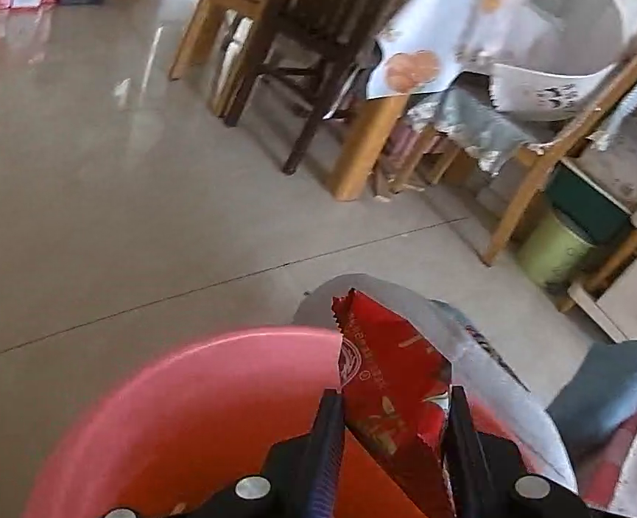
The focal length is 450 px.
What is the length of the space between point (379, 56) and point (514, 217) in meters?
0.66

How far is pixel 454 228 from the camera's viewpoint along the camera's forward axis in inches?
59.69

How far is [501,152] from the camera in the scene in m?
1.24

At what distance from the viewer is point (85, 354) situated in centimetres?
69.8

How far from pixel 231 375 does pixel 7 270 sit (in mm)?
803

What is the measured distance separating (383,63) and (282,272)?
586 mm

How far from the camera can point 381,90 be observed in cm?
114.3

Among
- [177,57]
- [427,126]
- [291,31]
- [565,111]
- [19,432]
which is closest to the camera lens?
[19,432]

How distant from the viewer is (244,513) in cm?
7.0

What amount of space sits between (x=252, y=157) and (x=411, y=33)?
61.5cm

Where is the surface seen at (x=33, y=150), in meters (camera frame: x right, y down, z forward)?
(-0.786, -0.299, 1.028)

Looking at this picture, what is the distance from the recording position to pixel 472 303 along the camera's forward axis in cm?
121.9

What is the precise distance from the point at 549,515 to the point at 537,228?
1592 millimetres

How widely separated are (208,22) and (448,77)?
1.16m

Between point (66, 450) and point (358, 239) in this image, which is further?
point (358, 239)

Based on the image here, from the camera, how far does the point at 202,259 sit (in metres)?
0.98

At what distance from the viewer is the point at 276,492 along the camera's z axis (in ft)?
0.25

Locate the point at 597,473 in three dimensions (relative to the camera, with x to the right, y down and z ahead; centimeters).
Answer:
(21.1, 16.7, 27.2)

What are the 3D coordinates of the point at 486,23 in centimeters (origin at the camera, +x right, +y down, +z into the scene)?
(39.5, -60.3, 97.0)

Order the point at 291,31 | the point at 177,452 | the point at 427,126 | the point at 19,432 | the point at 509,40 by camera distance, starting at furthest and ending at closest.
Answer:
1. the point at 427,126
2. the point at 291,31
3. the point at 509,40
4. the point at 19,432
5. the point at 177,452

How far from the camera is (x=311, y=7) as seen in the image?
117.6 centimetres

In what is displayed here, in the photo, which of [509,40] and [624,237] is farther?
[624,237]
